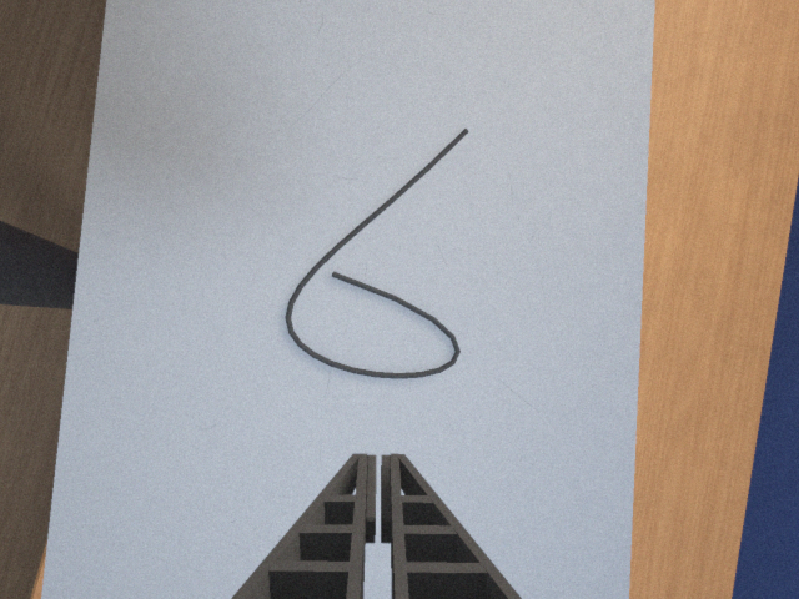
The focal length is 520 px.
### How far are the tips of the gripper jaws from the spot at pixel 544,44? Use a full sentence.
The gap from the gripper tips to the spot at pixel 544,44 is around 43.5 cm.

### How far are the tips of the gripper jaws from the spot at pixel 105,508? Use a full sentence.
The gap from the gripper tips to the spot at pixel 105,508 is around 30.7 cm.

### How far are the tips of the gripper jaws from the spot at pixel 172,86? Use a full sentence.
The gap from the gripper tips to the spot at pixel 172,86 is around 34.1 cm.

